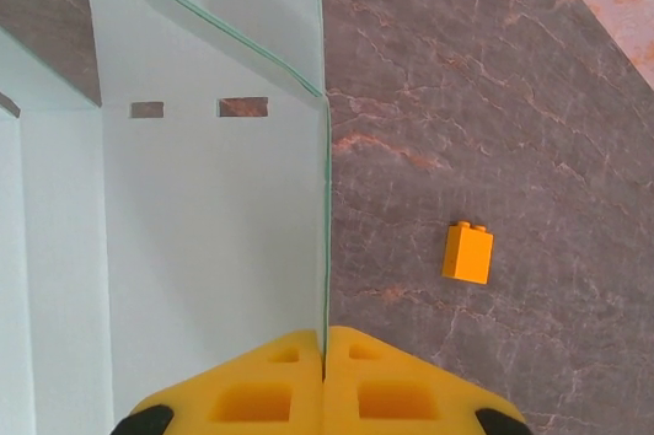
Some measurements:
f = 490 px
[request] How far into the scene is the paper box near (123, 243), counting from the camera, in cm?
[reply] 18.2 cm
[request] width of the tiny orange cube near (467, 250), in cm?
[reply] 3.4 cm
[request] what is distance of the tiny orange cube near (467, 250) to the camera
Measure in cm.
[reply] 36.1 cm
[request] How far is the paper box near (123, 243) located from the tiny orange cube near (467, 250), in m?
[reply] 0.259 m
